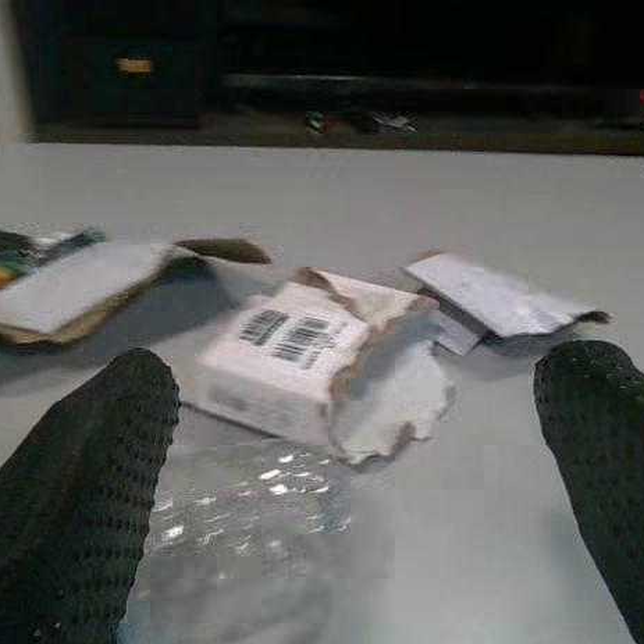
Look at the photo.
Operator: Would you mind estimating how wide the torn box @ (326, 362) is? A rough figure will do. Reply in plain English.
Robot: Roughly 10cm.
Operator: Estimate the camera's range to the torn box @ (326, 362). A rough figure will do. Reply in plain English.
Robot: Roughly 22cm.
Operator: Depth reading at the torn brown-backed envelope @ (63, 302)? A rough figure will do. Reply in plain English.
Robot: About 27cm.
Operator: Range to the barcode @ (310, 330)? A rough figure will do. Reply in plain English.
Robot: Estimated at 24cm.
